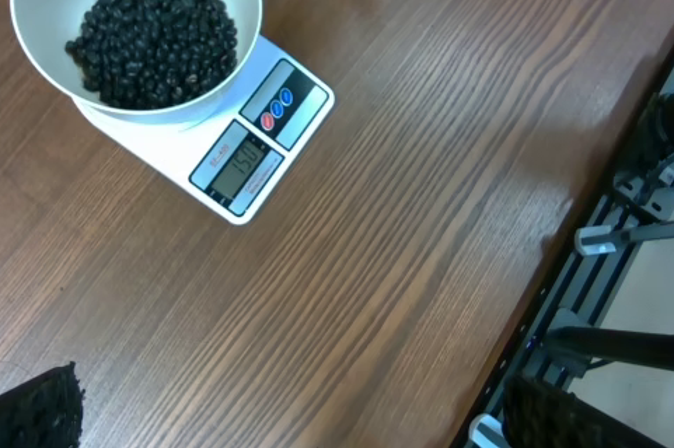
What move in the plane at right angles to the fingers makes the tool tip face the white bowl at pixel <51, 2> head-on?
left 18.4 centimeters, then up 7.9 centimeters
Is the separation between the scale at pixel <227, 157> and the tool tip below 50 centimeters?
yes
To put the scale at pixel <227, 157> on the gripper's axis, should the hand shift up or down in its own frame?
down
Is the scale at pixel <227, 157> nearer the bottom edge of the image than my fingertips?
no
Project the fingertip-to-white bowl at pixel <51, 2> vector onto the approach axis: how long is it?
29.9 centimeters
